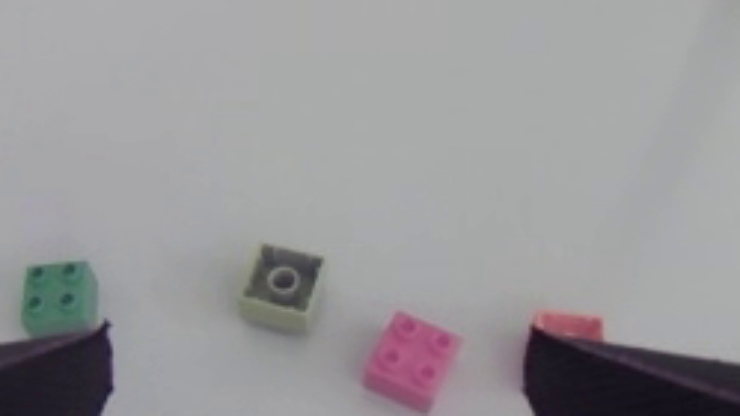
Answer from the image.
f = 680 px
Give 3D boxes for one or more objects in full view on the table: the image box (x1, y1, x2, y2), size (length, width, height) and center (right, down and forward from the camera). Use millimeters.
1. pink toy brick: [363, 312, 461, 413], [33, 31, 22], [17, 68, 281] mm
2. green toy brick: [238, 244, 324, 333], [35, 34, 22], [-38, 39, 300] mm

